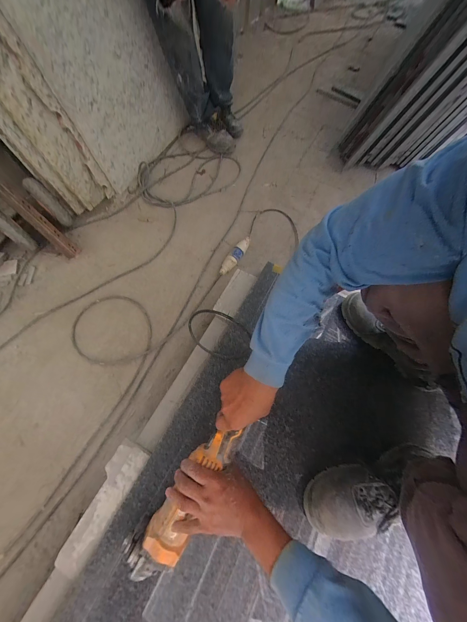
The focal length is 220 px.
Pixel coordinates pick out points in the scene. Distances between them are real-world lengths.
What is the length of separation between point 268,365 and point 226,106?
1527mm

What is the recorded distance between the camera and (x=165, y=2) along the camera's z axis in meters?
0.692

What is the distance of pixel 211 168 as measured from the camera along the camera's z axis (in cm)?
111.7

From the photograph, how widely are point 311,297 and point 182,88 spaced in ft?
3.955

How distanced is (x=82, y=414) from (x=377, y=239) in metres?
0.851

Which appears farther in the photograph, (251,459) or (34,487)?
(34,487)

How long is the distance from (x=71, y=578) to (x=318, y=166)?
1.743 m

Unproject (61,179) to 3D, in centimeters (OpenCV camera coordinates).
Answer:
(-66.7, -51.1, 85.6)

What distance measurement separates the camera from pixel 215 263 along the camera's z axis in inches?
35.33

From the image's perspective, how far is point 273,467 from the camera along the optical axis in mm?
494

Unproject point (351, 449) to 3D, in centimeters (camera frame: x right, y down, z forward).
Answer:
(27.5, 32.5, 51.6)

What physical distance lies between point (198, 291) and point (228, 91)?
1.092 m

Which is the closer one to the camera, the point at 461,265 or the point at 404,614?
the point at 461,265

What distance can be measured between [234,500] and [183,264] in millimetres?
760

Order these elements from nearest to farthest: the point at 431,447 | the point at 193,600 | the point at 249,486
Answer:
1. the point at 249,486
2. the point at 193,600
3. the point at 431,447

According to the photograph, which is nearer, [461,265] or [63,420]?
[461,265]

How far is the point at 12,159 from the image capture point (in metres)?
0.831

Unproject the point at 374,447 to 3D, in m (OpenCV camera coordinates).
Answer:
(0.337, 0.325, 0.527)

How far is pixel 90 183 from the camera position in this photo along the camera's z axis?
3.117 ft

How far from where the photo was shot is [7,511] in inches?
23.29

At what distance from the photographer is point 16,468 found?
62.3 cm

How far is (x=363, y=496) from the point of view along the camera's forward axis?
0.423 m

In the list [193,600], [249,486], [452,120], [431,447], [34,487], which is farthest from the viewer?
[452,120]
